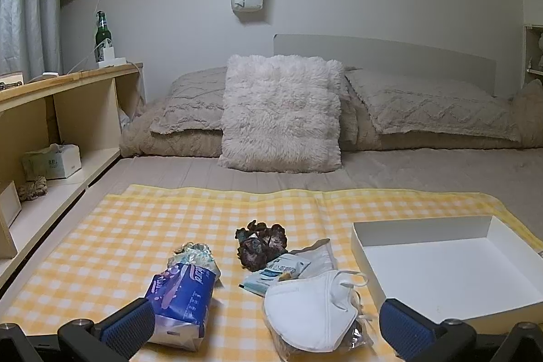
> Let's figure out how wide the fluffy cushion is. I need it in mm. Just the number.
353
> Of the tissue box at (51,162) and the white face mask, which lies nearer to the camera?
white face mask
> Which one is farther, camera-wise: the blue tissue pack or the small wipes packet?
small wipes packet
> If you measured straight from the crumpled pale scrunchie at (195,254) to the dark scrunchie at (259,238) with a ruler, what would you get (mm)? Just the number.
116
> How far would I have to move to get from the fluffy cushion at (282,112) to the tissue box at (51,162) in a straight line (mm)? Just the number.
675
